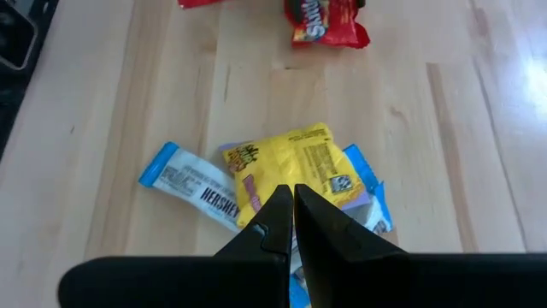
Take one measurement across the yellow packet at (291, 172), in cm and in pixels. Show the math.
True span ≈ 7.0 cm
Edge pixels: (236, 184), (349, 161)
Span in the image = √((349 − 236)² + (184 − 161)²) = 115 px
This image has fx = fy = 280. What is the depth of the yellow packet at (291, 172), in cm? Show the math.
Distance from the camera = focal length × true span / span in the image = 280 × 7.0 / 115 = 17.0 cm
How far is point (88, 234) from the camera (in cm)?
17.7
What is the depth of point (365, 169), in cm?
18.3
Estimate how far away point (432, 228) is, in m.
0.188
